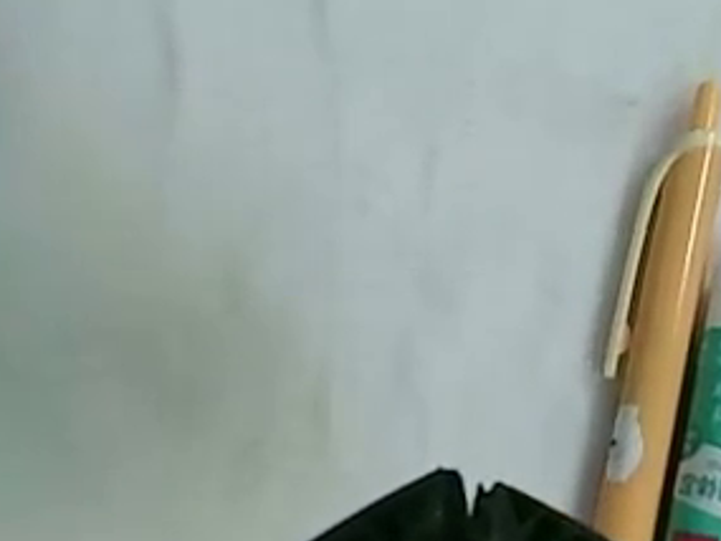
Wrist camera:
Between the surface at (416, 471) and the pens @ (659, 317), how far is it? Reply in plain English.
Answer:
Between the pens @ (659, 317) and the surface at (416, 471), the distance is 5.7 centimetres.
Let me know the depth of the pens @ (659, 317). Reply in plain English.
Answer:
In this image, the depth of the pens @ (659, 317) is roughly 22.3 centimetres.
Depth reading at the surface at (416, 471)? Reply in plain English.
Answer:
Relative to the camera, the surface at (416, 471) sits at a depth of 22.3 centimetres.
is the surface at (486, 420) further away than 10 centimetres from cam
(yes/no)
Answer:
yes
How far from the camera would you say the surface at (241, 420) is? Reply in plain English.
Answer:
From the viewpoint of this photo, the surface at (241, 420) is 22.5 centimetres away.
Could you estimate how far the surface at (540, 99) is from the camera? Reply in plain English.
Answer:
The surface at (540, 99) appears at a camera distance of 24.1 centimetres.
